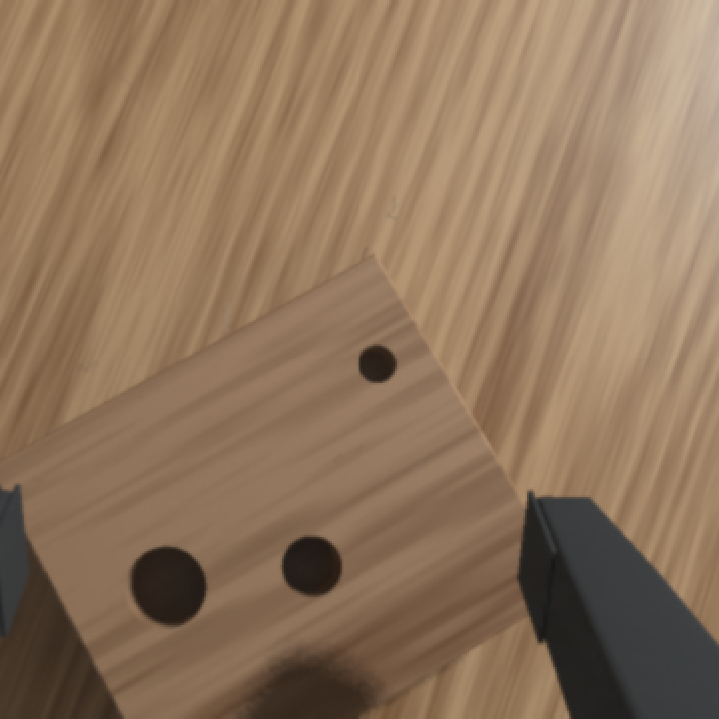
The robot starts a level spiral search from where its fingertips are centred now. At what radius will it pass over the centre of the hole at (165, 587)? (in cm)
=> 2
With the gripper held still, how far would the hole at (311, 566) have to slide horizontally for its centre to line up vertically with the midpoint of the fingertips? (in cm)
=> 1
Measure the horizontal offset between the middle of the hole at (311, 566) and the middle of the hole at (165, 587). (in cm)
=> 2
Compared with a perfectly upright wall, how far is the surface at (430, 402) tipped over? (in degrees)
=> 90
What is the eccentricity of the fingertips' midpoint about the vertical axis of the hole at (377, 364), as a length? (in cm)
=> 3
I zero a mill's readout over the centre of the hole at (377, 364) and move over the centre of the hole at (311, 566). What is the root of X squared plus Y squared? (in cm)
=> 3
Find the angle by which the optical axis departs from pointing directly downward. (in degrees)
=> 11
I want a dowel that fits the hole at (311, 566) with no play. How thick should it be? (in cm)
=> 1
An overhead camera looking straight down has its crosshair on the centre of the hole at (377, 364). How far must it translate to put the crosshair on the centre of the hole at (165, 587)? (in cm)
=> 5
